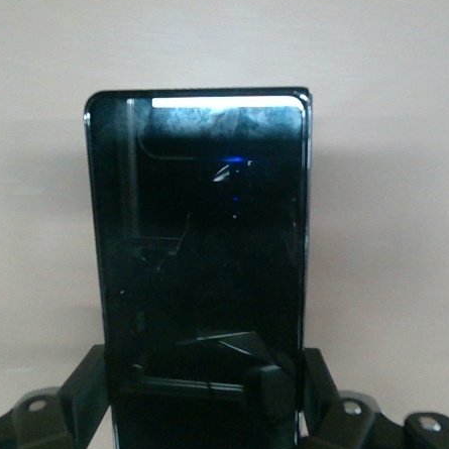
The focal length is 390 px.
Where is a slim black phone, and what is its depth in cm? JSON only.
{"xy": [200, 171], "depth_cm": 12.6}
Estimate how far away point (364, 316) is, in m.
0.205
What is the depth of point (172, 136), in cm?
12.5
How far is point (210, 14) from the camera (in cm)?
17.3
